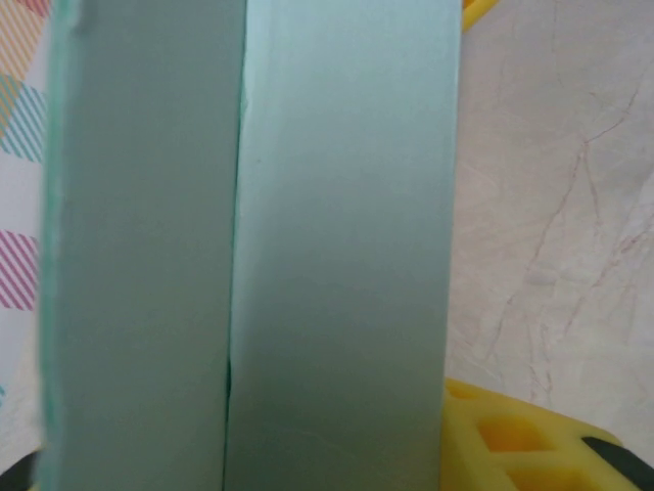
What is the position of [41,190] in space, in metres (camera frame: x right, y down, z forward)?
(-0.347, -0.069, 0.492)

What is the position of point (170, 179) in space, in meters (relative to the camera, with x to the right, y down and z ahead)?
(-0.022, -0.010, 0.057)

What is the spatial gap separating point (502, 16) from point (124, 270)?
0.24 m

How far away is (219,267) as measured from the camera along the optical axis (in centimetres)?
6.2

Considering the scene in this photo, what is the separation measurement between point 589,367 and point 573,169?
83 mm

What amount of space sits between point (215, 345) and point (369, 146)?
0.128 ft

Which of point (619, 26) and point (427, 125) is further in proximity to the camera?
point (619, 26)

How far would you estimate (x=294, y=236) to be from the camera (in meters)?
0.06

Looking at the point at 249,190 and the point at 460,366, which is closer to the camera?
the point at 249,190

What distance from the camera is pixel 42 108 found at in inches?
19.37

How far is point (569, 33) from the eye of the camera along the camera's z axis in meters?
0.19

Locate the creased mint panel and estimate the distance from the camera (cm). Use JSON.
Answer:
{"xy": [337, 256], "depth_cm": 6.3}

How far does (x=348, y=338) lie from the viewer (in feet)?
0.21

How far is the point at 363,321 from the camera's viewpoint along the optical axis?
0.206 feet

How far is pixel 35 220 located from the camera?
0.49m

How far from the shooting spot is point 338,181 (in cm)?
6.3

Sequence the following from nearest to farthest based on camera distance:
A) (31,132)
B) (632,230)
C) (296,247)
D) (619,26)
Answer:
(296,247), (632,230), (619,26), (31,132)

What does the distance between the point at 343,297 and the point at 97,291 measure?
3.4 centimetres
